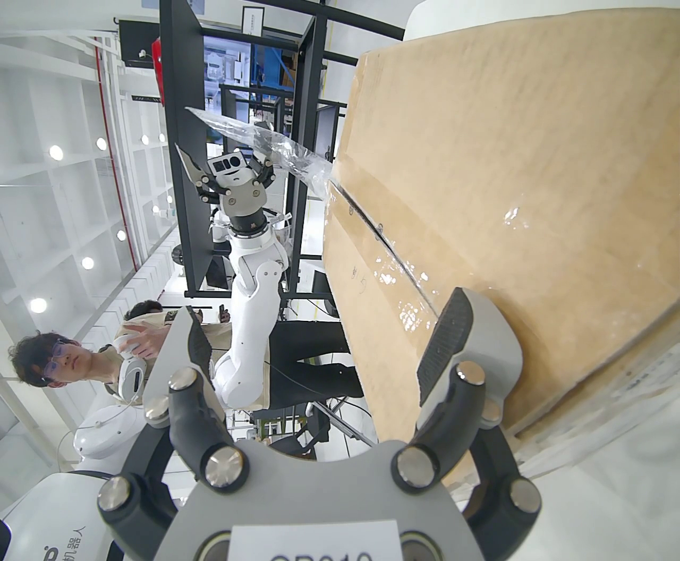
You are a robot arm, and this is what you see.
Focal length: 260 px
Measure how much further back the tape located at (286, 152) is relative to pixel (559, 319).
Just about 26.7 cm.
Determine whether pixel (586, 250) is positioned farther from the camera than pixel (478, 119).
No.
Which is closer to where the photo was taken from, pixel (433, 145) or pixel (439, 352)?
Pixel (439, 352), I think.
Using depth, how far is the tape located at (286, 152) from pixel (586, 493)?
Best guess: 46.6 cm.
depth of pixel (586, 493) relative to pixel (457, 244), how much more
6.4 cm farther.
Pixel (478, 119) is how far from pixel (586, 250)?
I get 7.3 cm.
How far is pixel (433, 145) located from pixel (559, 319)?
That's roughly 10.5 cm.
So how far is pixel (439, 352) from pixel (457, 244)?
~5.9 cm
